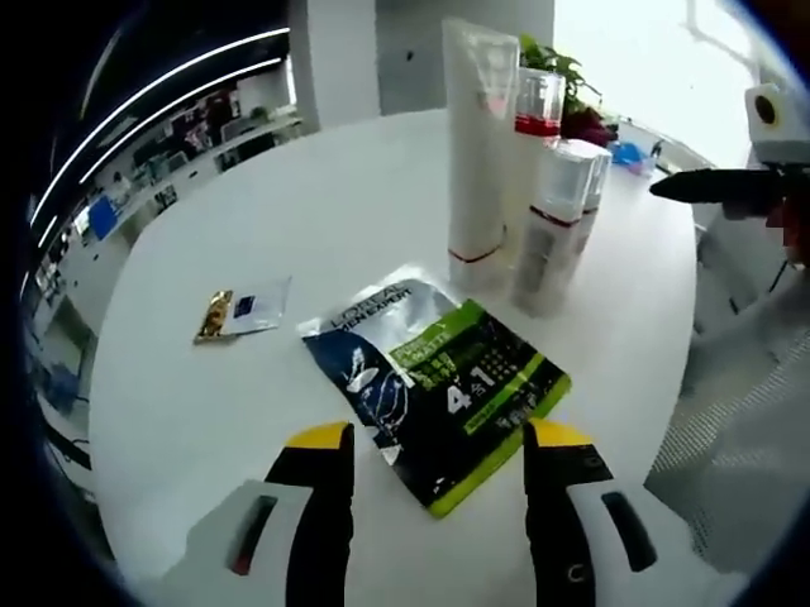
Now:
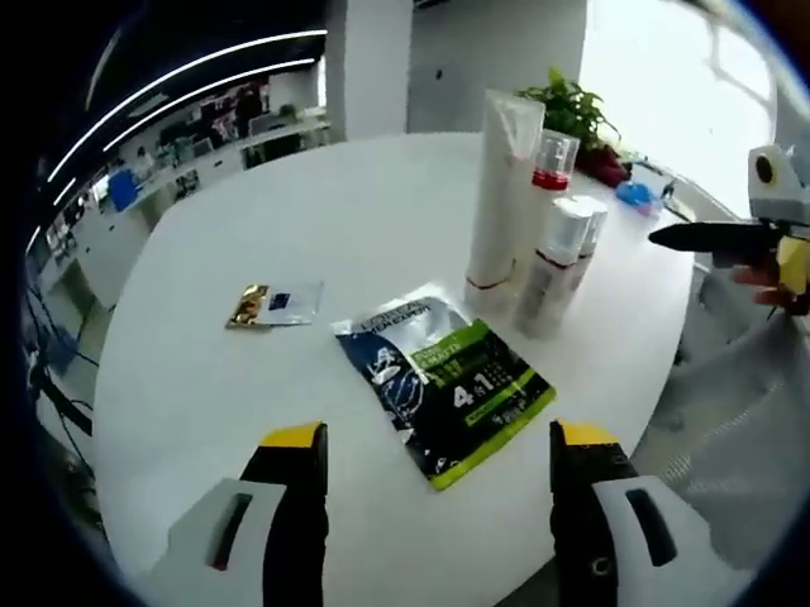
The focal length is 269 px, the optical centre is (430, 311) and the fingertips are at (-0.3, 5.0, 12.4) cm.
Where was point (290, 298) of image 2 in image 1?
[255, 301]
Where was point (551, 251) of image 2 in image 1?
[550, 205]
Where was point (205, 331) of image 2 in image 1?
[175, 350]
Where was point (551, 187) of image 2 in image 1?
[539, 133]
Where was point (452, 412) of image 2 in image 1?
[446, 420]
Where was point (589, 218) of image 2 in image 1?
[592, 160]
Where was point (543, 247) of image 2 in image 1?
[540, 202]
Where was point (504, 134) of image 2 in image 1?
[473, 69]
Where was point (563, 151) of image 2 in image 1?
[548, 92]
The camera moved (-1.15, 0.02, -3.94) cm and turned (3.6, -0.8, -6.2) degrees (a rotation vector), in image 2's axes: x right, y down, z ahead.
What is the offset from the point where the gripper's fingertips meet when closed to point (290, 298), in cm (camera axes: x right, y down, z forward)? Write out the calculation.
Same point in image 1: (255, 301)
Lens distortion: too large to triangulate
Estimated depth: about 25.4 cm
Right of the camera: about -14.6 cm
Down from the camera: about -1.4 cm
From the fingertips = (right, down, depth) - fingertips = (-14.6, -1.4, 25.4) - (-0.3, 5.0, 12.4) = (-14.3, -6.4, 13.0) cm
Is that point where the fingertips would close? no
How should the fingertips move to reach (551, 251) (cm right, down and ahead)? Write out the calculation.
Same point in image 1: (550, 205)
Lens distortion: too large to triangulate
Estimated depth: about 17.1 cm
Right of the camera: about 8.4 cm
Down from the camera: about -4.2 cm
From the fingertips = (right, down, depth) - fingertips = (8.4, -4.2, 17.1) - (-0.3, 5.0, 12.4) = (8.7, -9.2, 4.7) cm
Is that point where the fingertips would close? no
